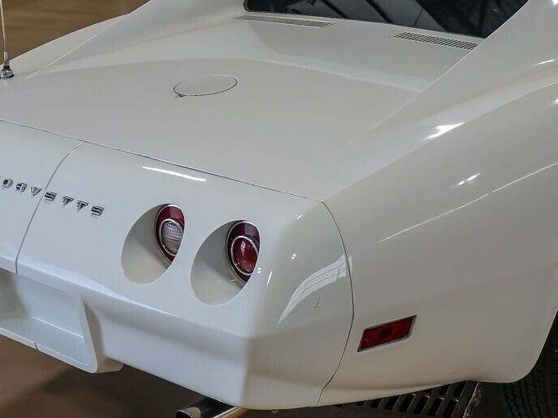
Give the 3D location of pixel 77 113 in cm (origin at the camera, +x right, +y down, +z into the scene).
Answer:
(-46, -22, 216)

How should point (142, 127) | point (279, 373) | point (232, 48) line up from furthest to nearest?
1. point (232, 48)
2. point (142, 127)
3. point (279, 373)

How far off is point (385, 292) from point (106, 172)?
0.61m

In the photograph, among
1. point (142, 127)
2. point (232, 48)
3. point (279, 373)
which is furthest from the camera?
point (232, 48)

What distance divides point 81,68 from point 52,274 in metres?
0.79

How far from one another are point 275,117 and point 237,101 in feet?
0.49

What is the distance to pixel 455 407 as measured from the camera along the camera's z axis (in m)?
2.15

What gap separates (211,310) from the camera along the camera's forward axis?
5.48 feet

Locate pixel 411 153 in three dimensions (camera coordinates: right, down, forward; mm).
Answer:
(250, -105, 1799)

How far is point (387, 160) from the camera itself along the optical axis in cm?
178

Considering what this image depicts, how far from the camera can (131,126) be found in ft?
6.75

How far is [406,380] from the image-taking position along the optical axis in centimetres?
186

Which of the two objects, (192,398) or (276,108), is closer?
(276,108)

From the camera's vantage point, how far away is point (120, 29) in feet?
8.87

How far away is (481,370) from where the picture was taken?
6.40ft

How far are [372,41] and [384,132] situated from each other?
68 centimetres

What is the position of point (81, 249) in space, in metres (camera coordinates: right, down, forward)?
(-0.38, 0.08, 1.86)

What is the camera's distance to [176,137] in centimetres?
198

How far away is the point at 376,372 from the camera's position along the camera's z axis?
1796mm

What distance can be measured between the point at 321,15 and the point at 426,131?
1.03 metres

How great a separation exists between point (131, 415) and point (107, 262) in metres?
0.78

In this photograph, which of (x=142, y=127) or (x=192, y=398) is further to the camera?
(x=192, y=398)
